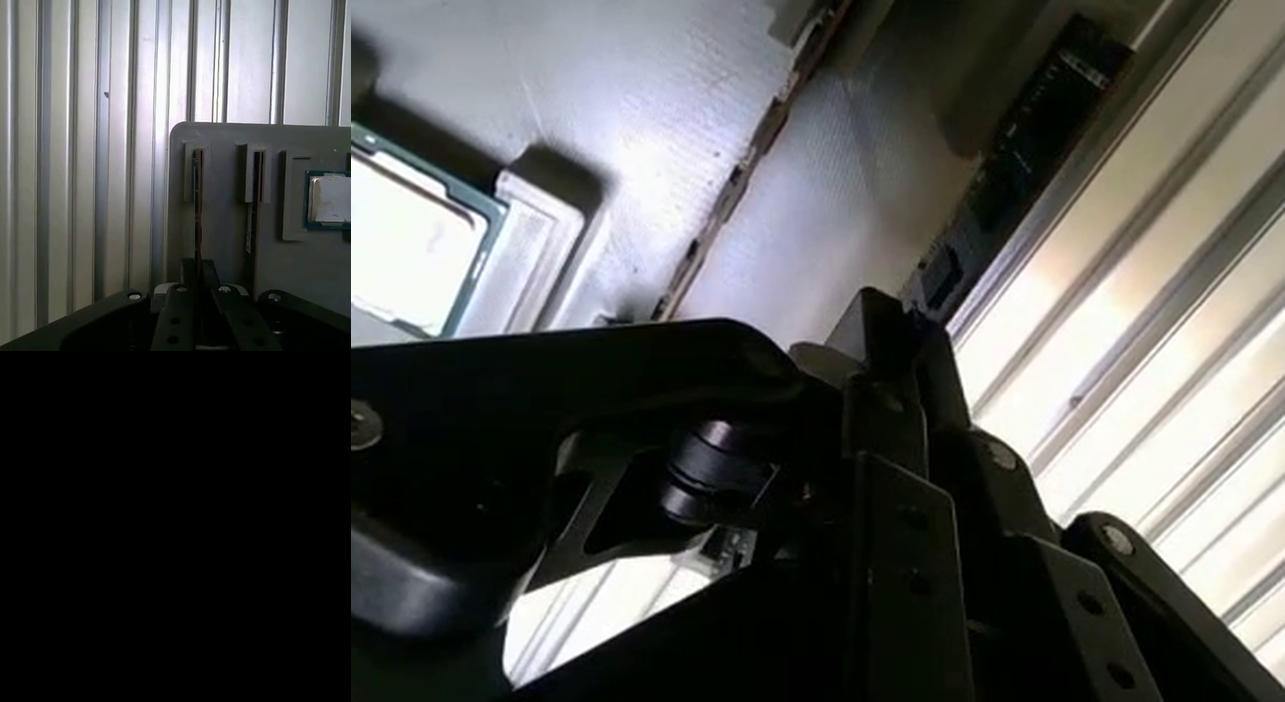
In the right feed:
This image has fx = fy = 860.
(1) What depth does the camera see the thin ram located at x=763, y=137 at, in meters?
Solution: 0.167 m or so.
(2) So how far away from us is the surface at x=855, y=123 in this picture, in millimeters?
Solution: Roughly 168 mm.
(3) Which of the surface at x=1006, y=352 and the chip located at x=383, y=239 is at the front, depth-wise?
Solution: The chip located at x=383, y=239.
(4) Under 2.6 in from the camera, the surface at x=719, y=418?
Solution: No
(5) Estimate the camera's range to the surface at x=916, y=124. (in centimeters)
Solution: Depth: 16.8 cm.
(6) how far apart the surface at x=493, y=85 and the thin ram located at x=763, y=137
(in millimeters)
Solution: Close to 52 mm.
